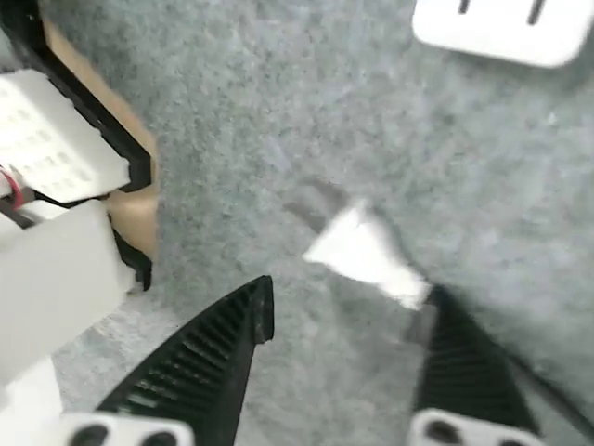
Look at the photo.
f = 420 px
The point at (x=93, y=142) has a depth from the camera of 16.0 cm.
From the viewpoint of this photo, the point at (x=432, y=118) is 11.0 cm away.
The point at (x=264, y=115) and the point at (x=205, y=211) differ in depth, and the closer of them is the point at (x=264, y=115).
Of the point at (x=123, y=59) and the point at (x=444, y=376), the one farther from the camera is the point at (x=123, y=59).
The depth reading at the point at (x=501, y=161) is 10.7 cm.
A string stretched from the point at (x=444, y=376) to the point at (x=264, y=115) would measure 8.9 cm.
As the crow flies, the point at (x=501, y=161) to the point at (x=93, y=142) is 14.2 cm.
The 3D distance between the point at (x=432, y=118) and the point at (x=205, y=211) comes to 9.2 cm.
